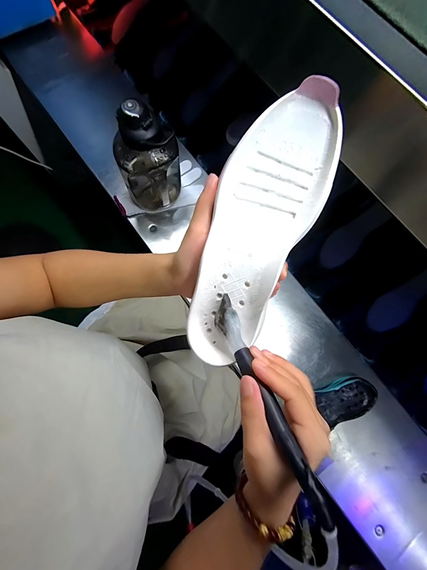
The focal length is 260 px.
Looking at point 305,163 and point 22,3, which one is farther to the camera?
point 22,3

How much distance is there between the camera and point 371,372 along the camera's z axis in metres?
0.581

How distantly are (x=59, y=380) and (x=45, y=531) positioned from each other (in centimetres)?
8.8

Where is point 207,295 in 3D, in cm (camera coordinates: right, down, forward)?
(-0.6, 1.0, 25.4)

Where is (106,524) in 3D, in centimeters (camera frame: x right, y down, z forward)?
(-7.4, 16.6, 17.8)

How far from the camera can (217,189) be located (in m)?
0.224

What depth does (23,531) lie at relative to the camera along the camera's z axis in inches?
5.47

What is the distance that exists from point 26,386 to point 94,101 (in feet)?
2.764

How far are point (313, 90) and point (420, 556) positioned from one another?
80.7 centimetres

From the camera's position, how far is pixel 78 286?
0.292m

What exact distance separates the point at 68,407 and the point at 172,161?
466 millimetres

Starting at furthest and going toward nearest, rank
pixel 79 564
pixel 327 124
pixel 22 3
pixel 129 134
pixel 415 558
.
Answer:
pixel 22 3 → pixel 415 558 → pixel 129 134 → pixel 327 124 → pixel 79 564

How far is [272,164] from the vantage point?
0.221 meters

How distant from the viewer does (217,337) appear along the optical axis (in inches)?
10.59

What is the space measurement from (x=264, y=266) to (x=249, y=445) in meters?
0.145

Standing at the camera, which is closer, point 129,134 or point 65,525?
point 65,525

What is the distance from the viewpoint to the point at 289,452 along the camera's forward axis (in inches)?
7.13

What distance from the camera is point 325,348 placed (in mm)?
578

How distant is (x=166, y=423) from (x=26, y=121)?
3.888ft

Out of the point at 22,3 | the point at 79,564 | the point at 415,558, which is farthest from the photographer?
the point at 22,3

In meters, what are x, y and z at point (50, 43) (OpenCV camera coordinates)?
(-0.478, -0.709, 0.754)

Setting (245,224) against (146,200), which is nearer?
(245,224)

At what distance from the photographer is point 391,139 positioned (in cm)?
62.2
